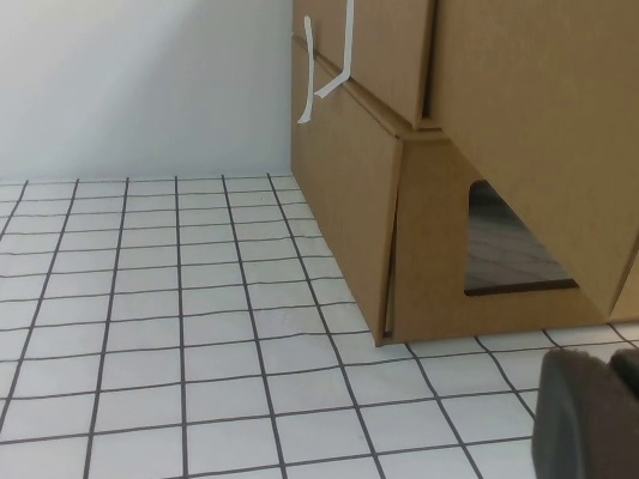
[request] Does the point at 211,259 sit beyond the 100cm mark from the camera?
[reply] No
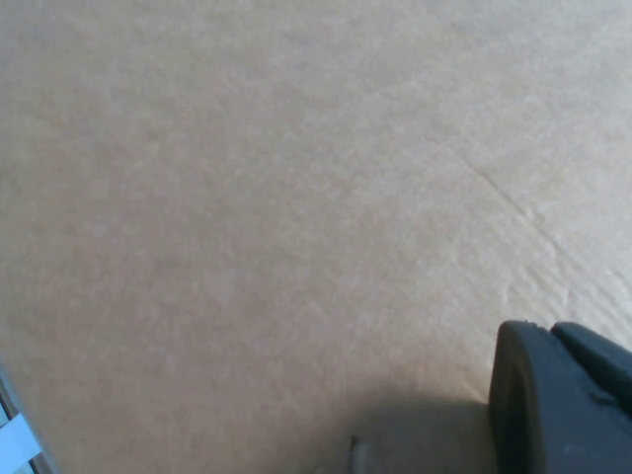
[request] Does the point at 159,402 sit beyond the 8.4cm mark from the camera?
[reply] Yes
